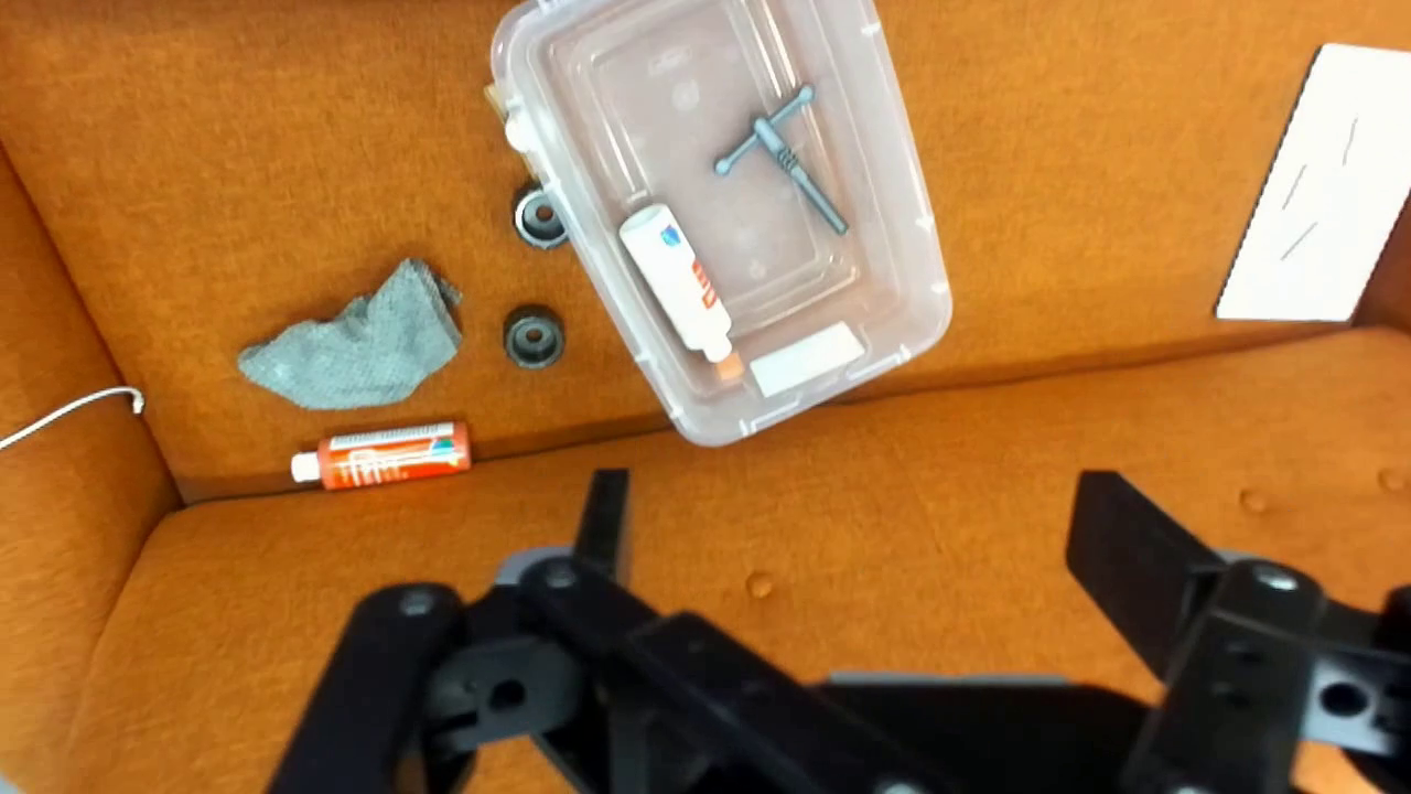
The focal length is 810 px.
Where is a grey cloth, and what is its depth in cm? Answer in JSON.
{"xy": [357, 349], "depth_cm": 77.9}
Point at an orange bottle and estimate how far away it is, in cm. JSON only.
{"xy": [398, 457], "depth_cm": 83.4}
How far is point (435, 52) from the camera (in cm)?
68.9
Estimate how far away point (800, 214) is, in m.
0.77
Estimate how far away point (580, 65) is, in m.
0.68
